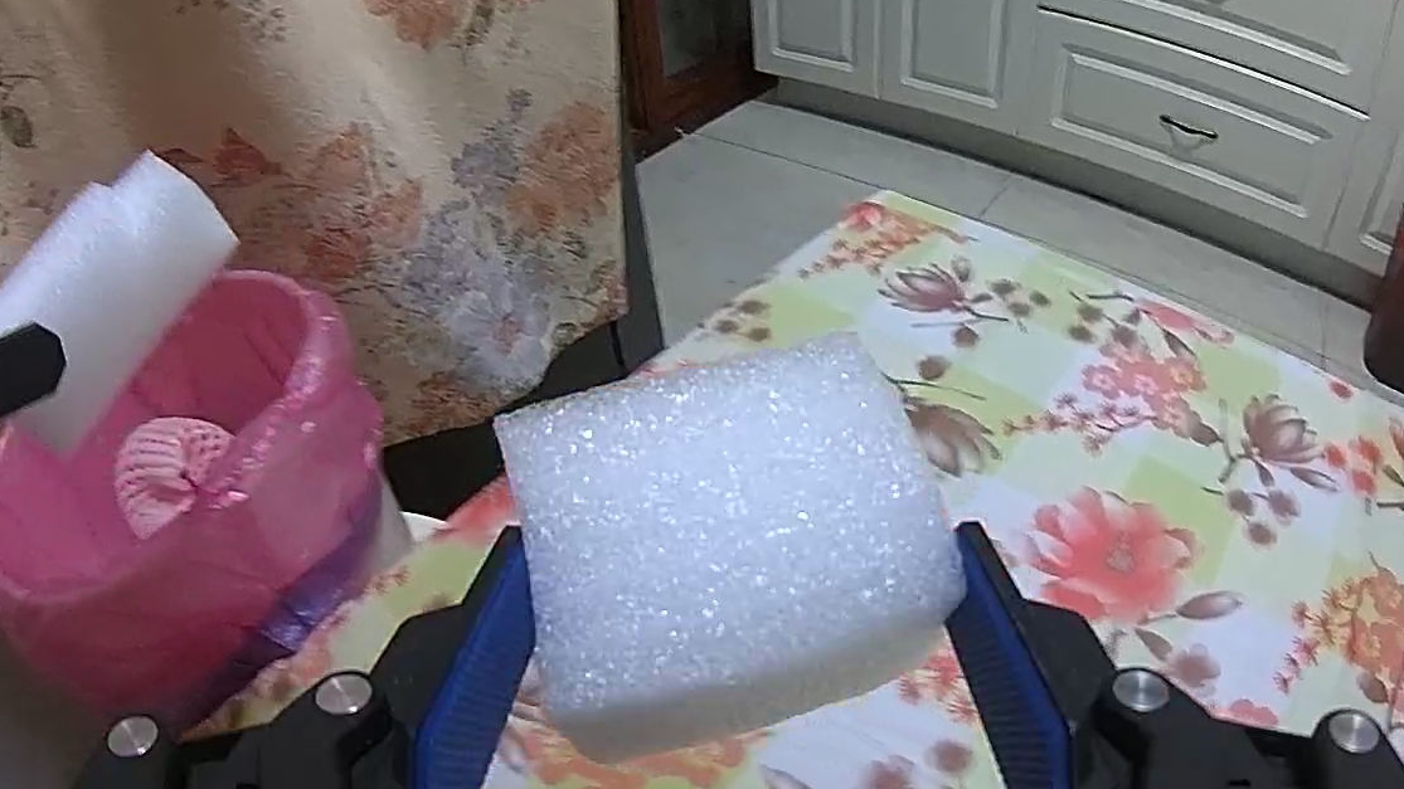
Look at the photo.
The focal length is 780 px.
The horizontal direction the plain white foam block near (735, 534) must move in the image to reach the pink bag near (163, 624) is left.
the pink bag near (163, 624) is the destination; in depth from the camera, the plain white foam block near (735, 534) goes farther
